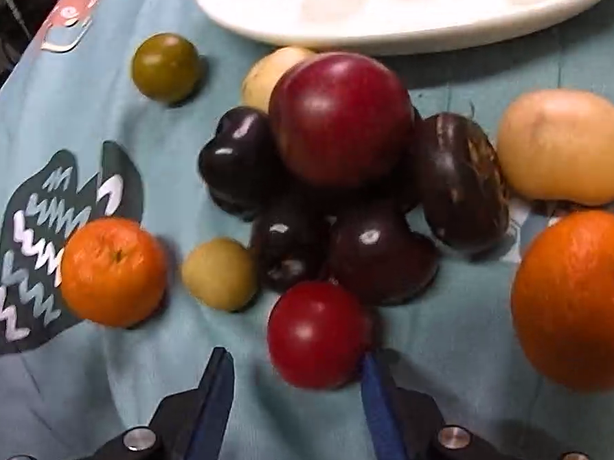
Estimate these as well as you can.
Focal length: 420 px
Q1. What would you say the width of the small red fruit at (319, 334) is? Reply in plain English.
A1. My estimate is 0.031 m.

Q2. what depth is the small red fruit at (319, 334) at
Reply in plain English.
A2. Its depth is about 0.111 m.

